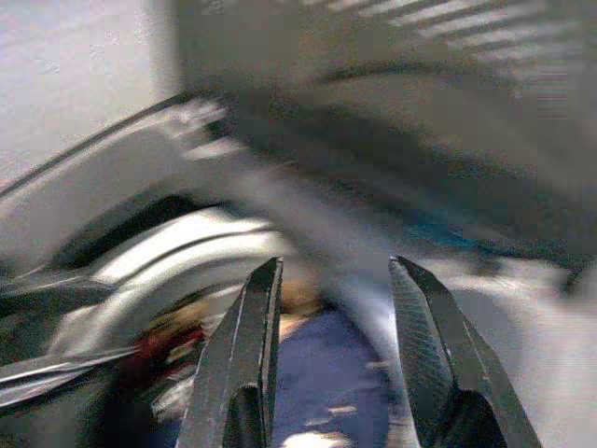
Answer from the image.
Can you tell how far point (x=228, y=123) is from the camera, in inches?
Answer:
About 16.0 in from the camera.
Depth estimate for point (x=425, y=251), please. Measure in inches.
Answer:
About 11.8 in from the camera.
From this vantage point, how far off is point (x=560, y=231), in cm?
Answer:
It's roughly 22.6 cm from the lens.
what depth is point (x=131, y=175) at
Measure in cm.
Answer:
Somewhere near 43.3 cm.
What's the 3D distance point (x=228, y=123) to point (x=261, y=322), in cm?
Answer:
That's roughly 35.7 cm.
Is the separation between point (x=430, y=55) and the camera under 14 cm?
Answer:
no
